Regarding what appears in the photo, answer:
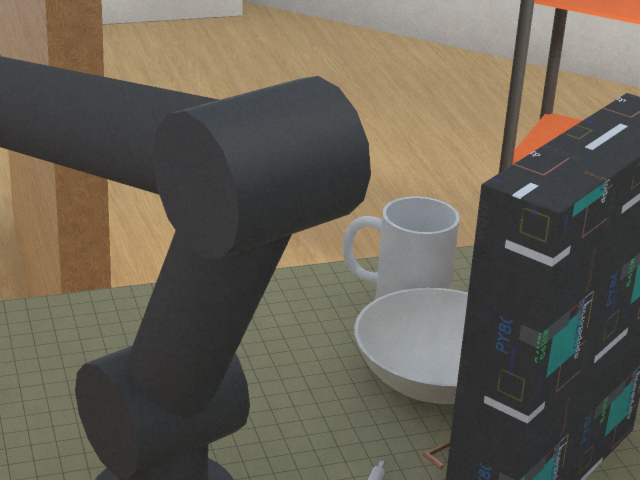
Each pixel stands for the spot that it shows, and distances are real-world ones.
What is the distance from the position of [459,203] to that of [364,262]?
1.775 meters

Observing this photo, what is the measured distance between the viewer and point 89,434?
93.6cm

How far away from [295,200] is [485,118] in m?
2.834

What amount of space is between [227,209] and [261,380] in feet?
1.555

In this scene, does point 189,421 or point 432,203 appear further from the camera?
point 432,203

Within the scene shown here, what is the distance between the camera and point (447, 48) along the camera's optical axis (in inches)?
154.06

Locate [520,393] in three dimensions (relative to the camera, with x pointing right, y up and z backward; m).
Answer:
(0.136, -0.104, -0.913)

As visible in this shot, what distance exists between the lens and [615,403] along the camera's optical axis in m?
1.059

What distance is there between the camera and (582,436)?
1022mm

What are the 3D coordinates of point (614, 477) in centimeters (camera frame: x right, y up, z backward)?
(23.4, -18.8, -106.8)

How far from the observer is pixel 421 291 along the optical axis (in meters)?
1.211

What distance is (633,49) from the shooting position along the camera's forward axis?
3.691m

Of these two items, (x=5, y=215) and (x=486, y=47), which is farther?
(x=486, y=47)

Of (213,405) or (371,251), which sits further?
(371,251)

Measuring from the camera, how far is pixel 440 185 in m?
3.161

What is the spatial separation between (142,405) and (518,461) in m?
0.264

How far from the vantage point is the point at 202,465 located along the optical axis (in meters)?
0.945
